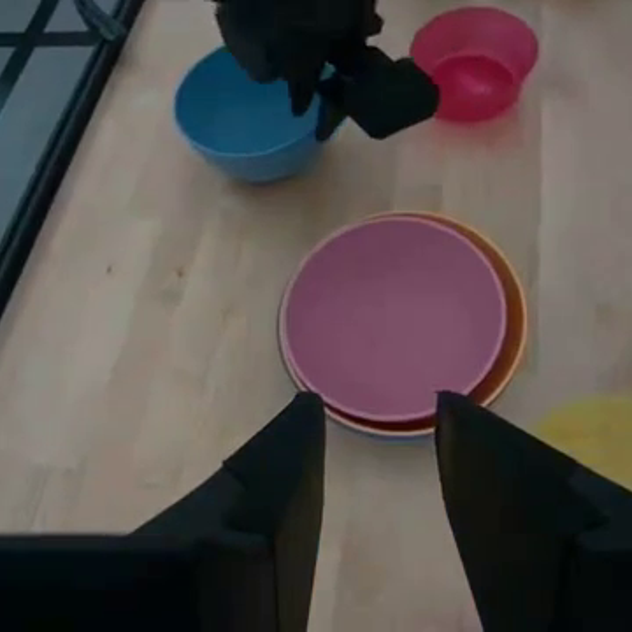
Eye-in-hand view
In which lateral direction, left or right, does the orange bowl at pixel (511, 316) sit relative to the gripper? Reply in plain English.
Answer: Right, judging by the image.
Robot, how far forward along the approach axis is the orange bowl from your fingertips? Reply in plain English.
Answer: 25.8 centimeters ahead.
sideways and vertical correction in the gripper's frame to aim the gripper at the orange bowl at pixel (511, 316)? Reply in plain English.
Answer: Go 10.6 centimeters right and 7.0 centimeters down.
